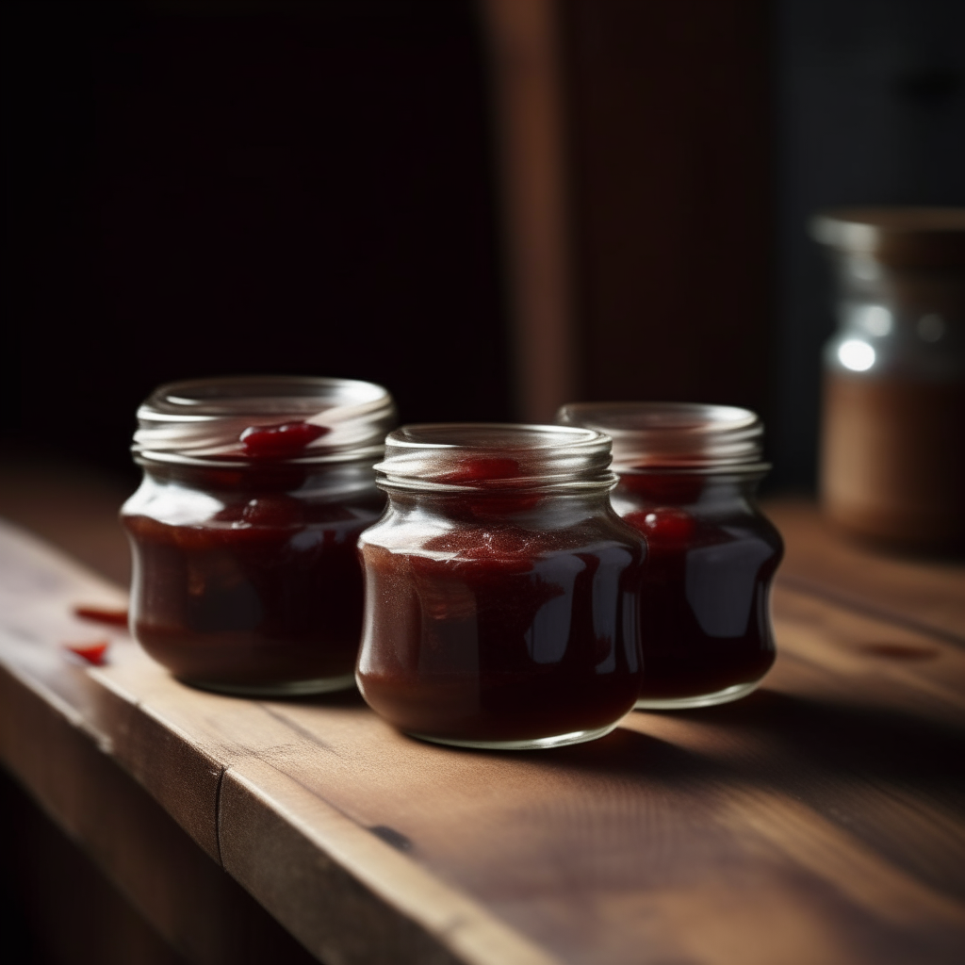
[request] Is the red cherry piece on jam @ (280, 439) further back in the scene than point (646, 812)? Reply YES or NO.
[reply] YES
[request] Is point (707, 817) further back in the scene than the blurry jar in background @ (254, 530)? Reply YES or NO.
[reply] NO
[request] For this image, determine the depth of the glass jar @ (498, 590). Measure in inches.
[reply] Approximately 19.1 inches.
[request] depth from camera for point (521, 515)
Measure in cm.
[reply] Close to 49.8 centimetres.
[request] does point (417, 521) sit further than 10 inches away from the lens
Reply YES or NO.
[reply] YES
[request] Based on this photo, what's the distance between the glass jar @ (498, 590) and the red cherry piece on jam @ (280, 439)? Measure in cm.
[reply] 8.4 centimetres
